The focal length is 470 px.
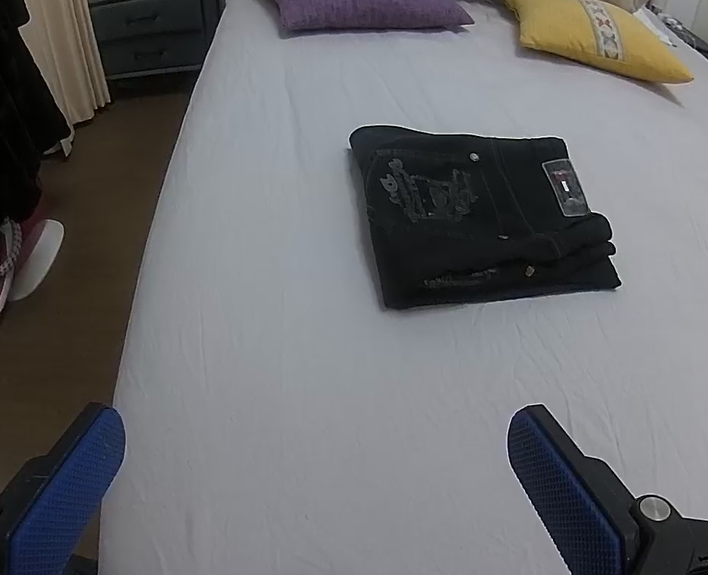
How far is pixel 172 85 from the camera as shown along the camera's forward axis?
1786 millimetres

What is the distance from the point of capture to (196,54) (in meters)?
1.663

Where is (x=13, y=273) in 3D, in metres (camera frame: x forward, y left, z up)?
(1.022, 0.918, 0.039)

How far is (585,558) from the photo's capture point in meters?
0.070

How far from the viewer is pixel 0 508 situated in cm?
5.9

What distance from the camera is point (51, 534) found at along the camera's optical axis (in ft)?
0.215

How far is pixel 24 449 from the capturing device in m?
0.771

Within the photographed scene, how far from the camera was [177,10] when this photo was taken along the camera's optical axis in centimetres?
151.8

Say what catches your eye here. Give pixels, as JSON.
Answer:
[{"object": "white bed sheet", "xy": [330, 392]}]

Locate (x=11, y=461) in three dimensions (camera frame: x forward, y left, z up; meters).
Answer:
(0.747, 0.723, -0.376)

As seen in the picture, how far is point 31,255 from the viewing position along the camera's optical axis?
1.068 m
